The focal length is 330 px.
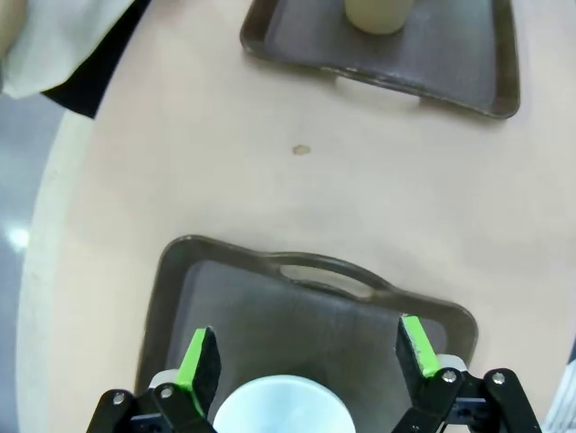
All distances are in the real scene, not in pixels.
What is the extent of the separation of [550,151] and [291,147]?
284 mm

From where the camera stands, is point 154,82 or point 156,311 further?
point 154,82

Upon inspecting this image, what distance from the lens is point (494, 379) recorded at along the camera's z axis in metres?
0.08

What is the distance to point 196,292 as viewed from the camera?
0.29m

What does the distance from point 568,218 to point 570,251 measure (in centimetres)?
3.5

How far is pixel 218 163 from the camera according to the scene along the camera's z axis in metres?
0.30

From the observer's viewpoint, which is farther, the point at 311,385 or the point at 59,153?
the point at 59,153

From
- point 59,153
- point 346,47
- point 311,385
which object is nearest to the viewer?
point 311,385

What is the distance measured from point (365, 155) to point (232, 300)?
0.18 m

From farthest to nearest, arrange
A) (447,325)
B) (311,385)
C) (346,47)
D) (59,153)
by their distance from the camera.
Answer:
(59,153) → (346,47) → (447,325) → (311,385)

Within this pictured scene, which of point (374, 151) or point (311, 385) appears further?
point (374, 151)

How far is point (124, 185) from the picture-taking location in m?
0.31

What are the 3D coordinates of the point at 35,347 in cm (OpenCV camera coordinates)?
(-121.6, 62.3, 117.3)

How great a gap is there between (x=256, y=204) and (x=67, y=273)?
226 millimetres

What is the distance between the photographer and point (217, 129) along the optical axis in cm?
30.7

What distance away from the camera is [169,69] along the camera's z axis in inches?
12.62

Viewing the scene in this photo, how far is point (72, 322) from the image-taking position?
298mm

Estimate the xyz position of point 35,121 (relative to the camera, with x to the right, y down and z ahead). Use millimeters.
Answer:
(-1307, -495, 1316)

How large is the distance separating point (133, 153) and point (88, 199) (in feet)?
0.24

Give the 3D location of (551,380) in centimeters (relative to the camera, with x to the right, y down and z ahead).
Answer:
(29.0, 17.8, 24.8)

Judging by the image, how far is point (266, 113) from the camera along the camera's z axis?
0.30 meters

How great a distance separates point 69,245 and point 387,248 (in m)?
0.33

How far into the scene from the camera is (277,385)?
0.22m
